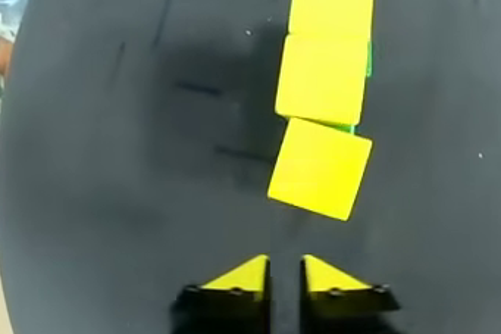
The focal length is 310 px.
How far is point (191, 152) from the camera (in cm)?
20.8
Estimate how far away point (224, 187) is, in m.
0.205
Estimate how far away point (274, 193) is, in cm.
10.9
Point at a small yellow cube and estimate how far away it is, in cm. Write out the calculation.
Pixel: (321, 87)
Opposite edges: (281, 72), (365, 84)
Apparent size = sqrt((365 - 281)^2 + (84 - 72)^2) = 85 px
Physical size ≈ 3.1 cm
Distance from the camera = focal length * physical size / apparent size = 310 * 3.1 / 85 = 11.3 cm
